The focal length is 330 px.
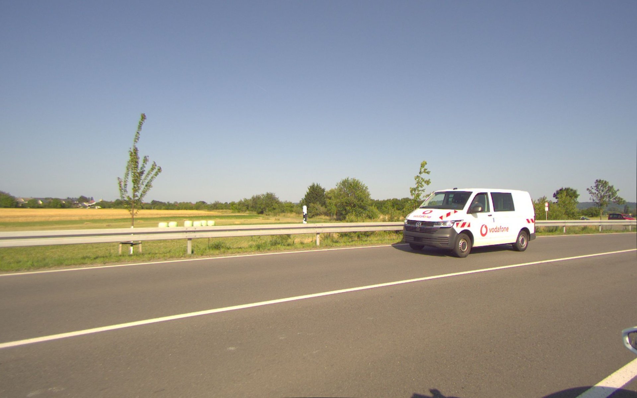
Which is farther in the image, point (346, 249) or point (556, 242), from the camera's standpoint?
point (556, 242)

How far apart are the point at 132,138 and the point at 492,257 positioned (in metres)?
12.3

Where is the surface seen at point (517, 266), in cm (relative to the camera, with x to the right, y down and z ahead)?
(462, 148, 769)

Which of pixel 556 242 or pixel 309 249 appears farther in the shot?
pixel 556 242

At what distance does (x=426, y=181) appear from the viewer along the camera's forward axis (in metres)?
19.5

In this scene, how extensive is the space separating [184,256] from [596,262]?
1062cm

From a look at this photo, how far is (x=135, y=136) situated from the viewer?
11.9 m

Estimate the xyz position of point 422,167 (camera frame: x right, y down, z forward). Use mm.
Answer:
(6241, -1989, 20114)

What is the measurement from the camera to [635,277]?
6641mm

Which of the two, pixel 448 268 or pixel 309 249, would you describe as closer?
pixel 448 268

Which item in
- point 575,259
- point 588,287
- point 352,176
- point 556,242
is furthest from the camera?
point 352,176

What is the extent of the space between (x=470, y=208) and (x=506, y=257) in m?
1.72

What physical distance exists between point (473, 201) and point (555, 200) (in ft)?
182

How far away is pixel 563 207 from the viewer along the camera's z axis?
54335 millimetres

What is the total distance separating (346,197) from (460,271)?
67920mm

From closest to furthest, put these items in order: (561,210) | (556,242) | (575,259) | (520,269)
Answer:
(520,269), (575,259), (556,242), (561,210)

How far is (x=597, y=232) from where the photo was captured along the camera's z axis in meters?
17.5

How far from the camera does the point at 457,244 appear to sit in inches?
439

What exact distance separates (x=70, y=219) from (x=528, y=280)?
78.7 metres

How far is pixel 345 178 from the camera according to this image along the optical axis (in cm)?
7675

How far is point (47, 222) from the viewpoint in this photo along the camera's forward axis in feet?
188

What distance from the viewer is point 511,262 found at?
8.16m

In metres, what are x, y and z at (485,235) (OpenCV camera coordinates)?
(4.91, 0.99, 9.74)
